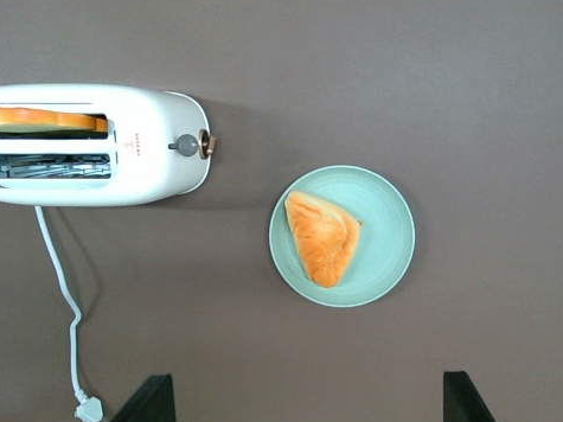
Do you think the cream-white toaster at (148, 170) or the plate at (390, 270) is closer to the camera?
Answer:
The cream-white toaster
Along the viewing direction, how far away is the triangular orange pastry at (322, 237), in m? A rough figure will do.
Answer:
0.60m
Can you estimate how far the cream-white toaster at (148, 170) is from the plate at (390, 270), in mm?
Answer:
339mm
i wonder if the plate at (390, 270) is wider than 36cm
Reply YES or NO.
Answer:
NO
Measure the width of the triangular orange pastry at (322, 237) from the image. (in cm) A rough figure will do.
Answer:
10cm
